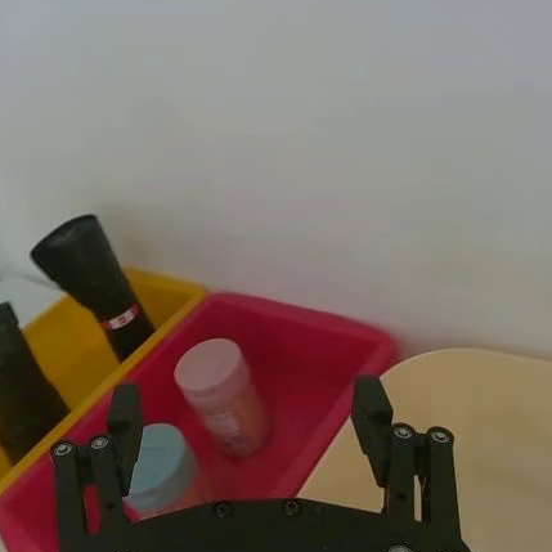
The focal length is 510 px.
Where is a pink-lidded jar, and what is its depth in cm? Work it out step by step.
Location: (212, 372)
Endpoints: (198, 345), (252, 452)
Size in pixels = √((252 − 198)² + (452 − 345)²) = 120 px
Actual size ≈ 9.0 cm
Distance from the camera = focal length × actual size / size in pixels = 510 × 9.0 / 120 = 38.2 cm
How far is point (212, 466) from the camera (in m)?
0.386
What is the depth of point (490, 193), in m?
0.246
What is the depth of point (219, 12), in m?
0.282
